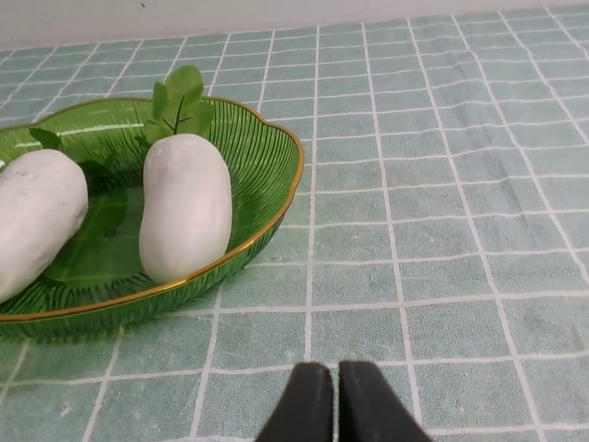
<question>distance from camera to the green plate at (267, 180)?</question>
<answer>About 439 mm from the camera.</answer>
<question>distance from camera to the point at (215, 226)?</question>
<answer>About 360 mm from the camera.</answer>
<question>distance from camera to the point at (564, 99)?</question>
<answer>About 539 mm from the camera.</answer>
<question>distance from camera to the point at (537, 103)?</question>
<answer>About 539 mm from the camera.</answer>
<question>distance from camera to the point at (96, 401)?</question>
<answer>About 316 mm from the camera.</answer>
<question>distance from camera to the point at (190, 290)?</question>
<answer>About 337 mm from the camera.</answer>
